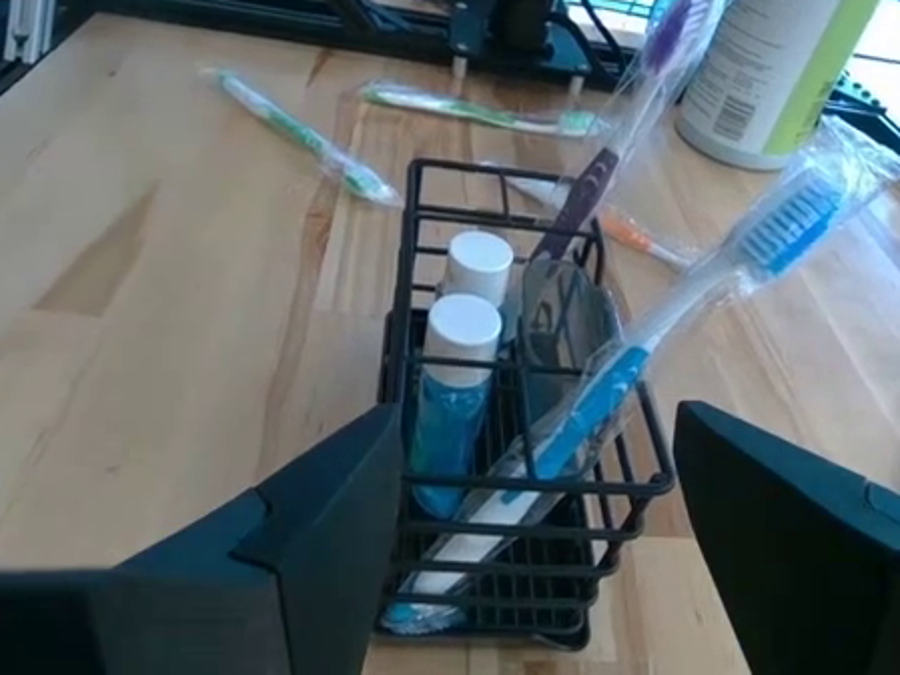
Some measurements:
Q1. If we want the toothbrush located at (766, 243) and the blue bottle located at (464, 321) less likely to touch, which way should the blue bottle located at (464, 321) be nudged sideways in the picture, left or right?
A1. left

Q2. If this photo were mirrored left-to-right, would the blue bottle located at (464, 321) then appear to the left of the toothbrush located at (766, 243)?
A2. no

